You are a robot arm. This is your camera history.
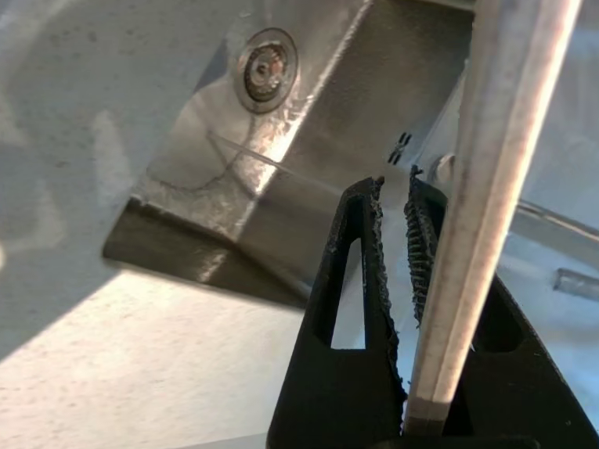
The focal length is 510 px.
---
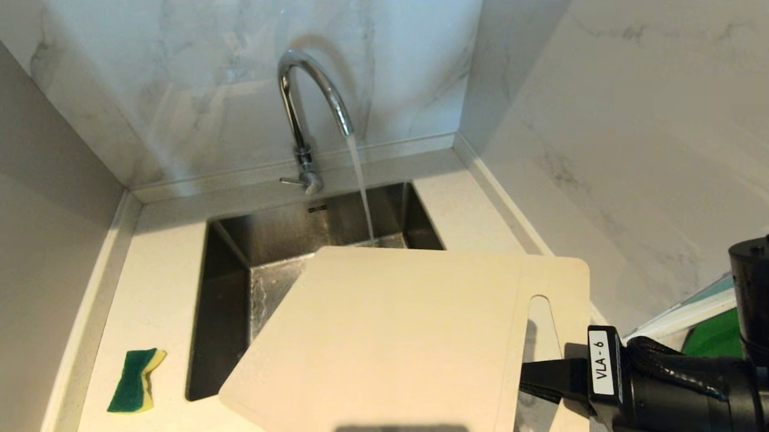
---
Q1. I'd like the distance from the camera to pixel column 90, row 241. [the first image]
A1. 33 cm

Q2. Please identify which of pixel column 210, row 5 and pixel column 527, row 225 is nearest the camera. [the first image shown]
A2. Pixel column 210, row 5

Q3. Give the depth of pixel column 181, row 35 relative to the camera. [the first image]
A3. 31 cm

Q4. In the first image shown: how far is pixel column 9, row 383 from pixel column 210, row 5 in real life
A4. 26 cm

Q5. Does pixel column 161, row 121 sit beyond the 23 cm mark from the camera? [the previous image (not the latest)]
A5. Yes

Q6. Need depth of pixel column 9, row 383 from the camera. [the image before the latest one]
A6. 33 cm

